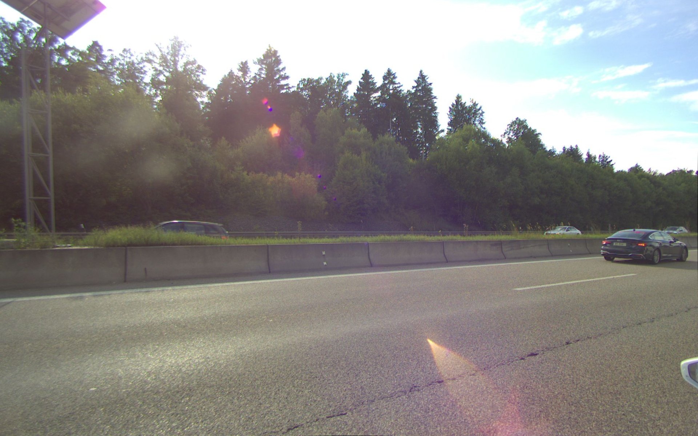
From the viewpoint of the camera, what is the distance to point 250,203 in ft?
116

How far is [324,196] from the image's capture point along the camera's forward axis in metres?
40.5

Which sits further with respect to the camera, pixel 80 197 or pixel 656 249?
pixel 80 197

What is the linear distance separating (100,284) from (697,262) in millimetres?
20036

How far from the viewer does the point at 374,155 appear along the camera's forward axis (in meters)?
47.4

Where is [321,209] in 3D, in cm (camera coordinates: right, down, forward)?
(-316, -112, 3746)

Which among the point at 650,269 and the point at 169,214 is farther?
the point at 169,214

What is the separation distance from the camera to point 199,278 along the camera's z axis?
8774 mm

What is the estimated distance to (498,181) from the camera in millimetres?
46148

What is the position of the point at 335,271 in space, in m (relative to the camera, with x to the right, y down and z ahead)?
(-0.45, 1.40, 10.15)

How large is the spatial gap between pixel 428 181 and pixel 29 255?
40.0 meters

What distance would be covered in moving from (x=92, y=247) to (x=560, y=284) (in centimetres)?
1125

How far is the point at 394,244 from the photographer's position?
12853 millimetres

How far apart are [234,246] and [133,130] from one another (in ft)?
71.4

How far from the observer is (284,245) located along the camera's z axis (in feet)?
35.2

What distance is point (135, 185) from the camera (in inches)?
1121

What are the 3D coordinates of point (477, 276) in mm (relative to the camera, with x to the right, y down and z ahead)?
(3420, 1461, 9713)

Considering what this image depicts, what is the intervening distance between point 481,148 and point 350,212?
886 inches

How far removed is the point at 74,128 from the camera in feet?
80.6

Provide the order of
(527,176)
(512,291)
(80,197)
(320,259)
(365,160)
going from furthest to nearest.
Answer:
(527,176) → (365,160) → (80,197) → (320,259) → (512,291)

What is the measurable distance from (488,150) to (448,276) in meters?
45.3

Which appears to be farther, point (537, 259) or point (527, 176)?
point (527, 176)

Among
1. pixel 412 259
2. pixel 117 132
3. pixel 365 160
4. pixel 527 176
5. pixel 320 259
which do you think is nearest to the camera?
pixel 320 259
